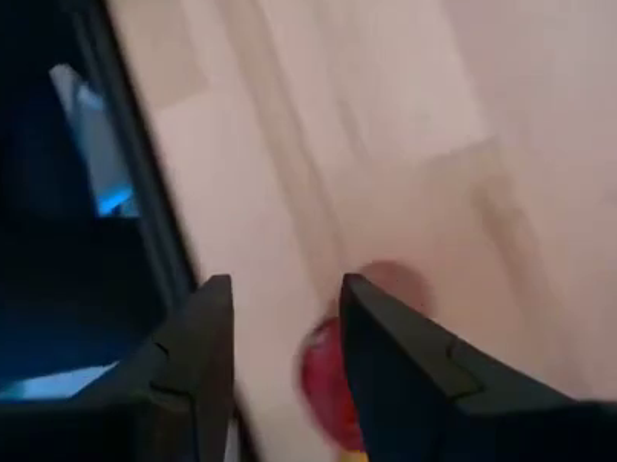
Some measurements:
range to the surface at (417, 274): 0.291 m.
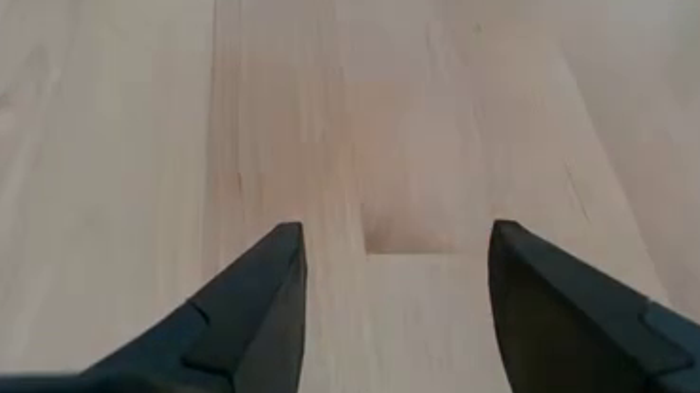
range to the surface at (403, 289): 0.177 m.
